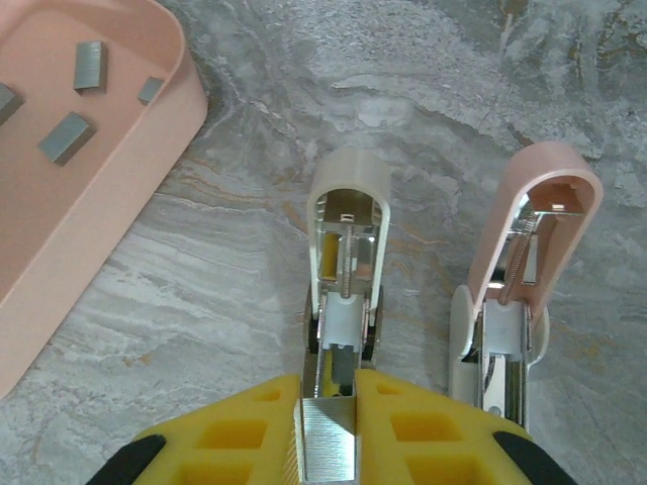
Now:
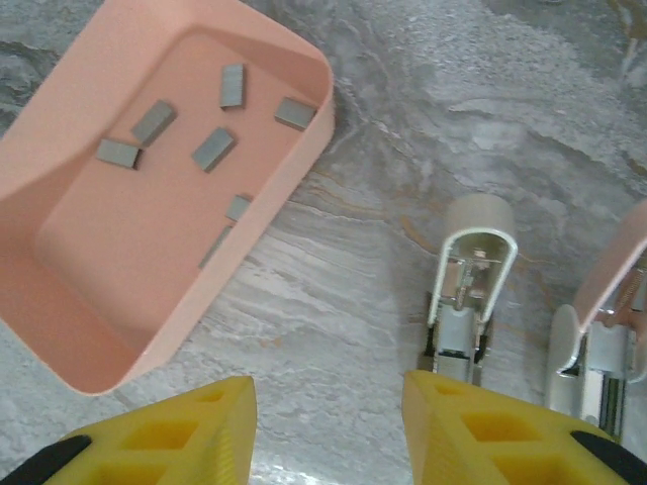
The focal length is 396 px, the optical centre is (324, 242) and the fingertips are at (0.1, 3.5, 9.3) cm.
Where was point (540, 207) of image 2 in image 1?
[431, 184]
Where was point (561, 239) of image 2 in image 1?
[455, 218]
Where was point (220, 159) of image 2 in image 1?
[75, 149]
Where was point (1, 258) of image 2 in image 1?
out of view
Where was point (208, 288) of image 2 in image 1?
[47, 292]
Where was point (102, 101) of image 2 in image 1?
out of view
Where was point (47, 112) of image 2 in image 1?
out of view
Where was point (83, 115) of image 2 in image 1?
out of view
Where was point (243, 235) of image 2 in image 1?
[88, 230]
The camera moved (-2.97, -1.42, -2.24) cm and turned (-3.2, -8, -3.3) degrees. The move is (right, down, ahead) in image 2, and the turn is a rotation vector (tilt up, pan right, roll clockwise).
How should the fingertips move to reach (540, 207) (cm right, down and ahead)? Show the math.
Match in image 1: (431, 184)
Lens distortion: small
Without the rotation = (431, 184) rotated by (3.2, 8, 3.3) degrees = (499, 166)
Disparity in x = 499 - 540 = -41 px
Pixels from centre = 499 - 324 = 175 px
Depth = (focal length * move right - pixels from centre * move ahead) / disparity = (396 * (-2.97) - 175 * (-2.24)) / (-41) = (-1176.12 - (-392)) / (-41) = -784.12 / (-41) = 19.1 cm
Right of the camera = (x - centre x) * depth / focal length = (540 - 324) * 19.1 / 396 = 10.4 cm
Down from the camera = (y - centre y) * depth / focal length = (207 - 242) * 19.1 / 396 = -1.7 cm
Offset = (right, down, depth) - fingertips = (10.4, -1.7, 19.1) - (0.1, 3.5, 9.3) = (10.3, -5.2, 9.8) cm
Between the fingers? no
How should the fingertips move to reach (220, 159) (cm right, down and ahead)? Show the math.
Match in image 1: (75, 149)
Lens distortion: small
Without the rotation = (75, 149) rotated by (3.2, 8, 3.3) degrees = (149, 121)
Disparity in x = 149 - 220 = -71 px
Pixels from centre = 149 - 324 = -175 px
Depth = (focal length * move right - pixels from centre * move ahead) / disparity = (396 * (-2.97) - (-175) * (-2.24)) / (-71) = (-1176.12 - 392) / (-71) = -1568.12 / (-71) = 22.1 cm
Right of the camera = (x - centre x) * depth / focal length = (220 - 324) * 22.1 / 396 = -5.8 cm
Down from the camera = (y - centre y) * depth / focal length = (159 - 242) * 22.1 / 396 = -4.6 cm
Offset = (right, down, depth) - fingertips = (-5.8, -4.6, 22.1) - (0.1, 3.5, 9.3) = (-5.9, -8.1, 12.8) cm
Between the fingers? no
